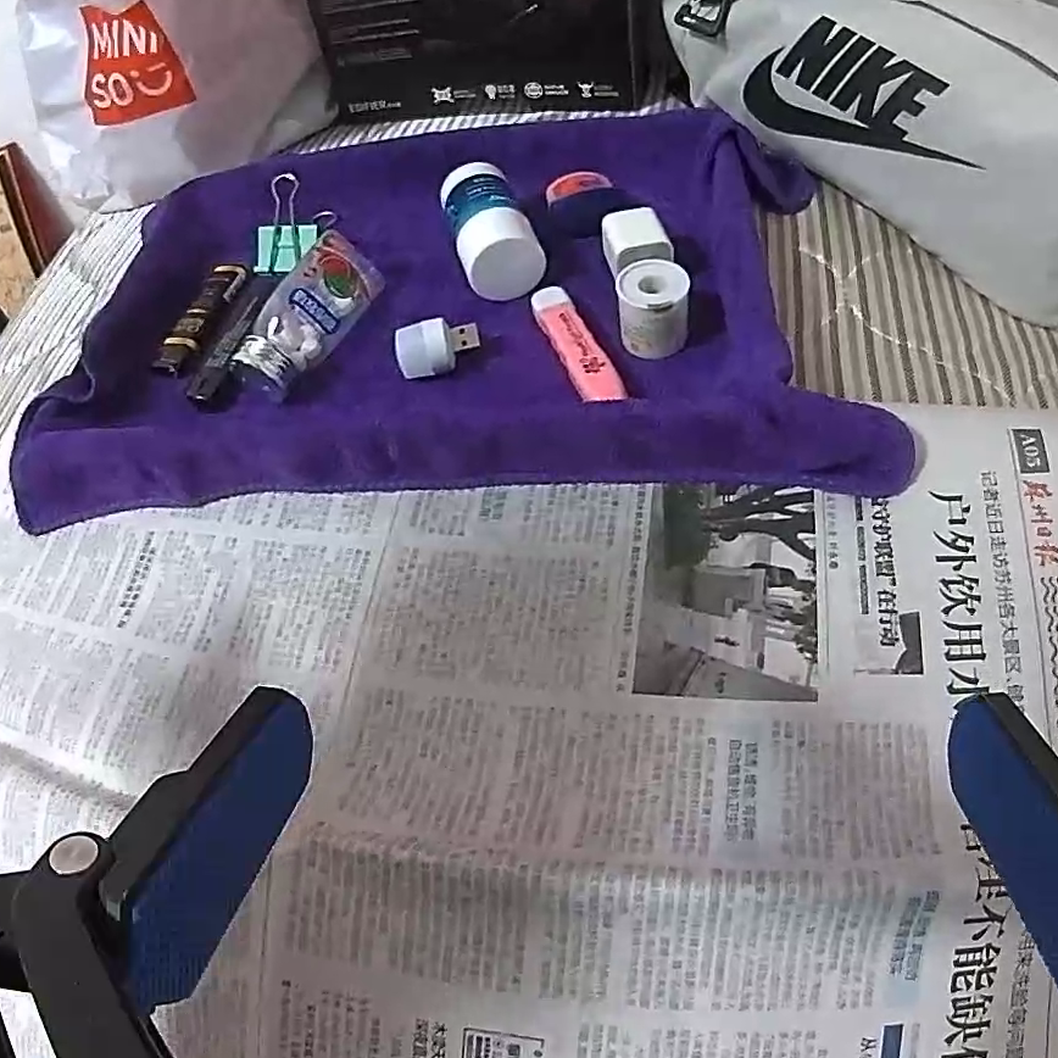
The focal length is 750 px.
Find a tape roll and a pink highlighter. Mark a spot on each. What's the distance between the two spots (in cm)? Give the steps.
Tape roll: at (652, 291), depth ≈ 30.2 cm
Pink highlighter: at (585, 363), depth ≈ 29.7 cm
Difference in the image plane ≈ 4.1 cm
Depth difference = 30.2 - 29.7 = 0.5 cm
Distance = sqrt(difference in the image plane^2 + depth difference^2) = sqrt(4.1^2 + 0.5^2) = 4.1 cm
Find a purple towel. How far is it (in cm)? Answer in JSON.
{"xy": [111, 440], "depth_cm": 26.9}
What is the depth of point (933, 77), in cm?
28.0
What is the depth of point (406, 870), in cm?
19.9
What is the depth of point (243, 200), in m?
0.384
